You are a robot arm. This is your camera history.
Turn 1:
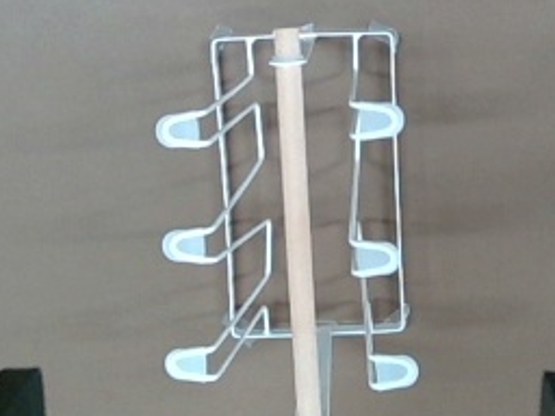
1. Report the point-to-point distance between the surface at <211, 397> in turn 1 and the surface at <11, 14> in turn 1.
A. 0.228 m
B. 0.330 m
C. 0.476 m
B
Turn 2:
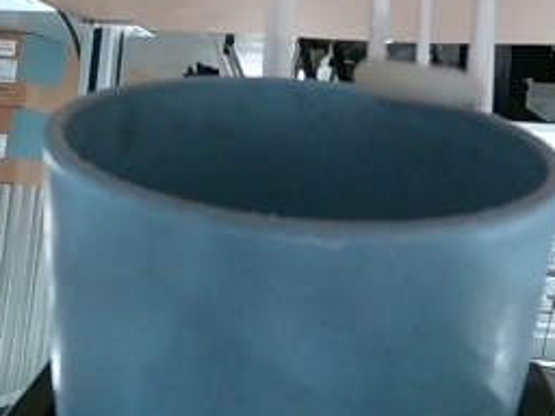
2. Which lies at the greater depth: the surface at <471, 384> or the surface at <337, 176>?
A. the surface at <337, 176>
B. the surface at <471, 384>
A
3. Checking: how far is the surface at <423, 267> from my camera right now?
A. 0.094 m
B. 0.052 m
A
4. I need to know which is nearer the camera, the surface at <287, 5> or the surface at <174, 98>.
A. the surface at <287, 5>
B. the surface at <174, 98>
B
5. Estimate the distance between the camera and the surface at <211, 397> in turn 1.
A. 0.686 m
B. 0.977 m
A
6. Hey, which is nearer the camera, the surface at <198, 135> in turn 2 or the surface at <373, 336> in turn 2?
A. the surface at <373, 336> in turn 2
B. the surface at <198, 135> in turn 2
A
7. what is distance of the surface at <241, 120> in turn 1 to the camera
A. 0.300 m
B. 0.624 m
B
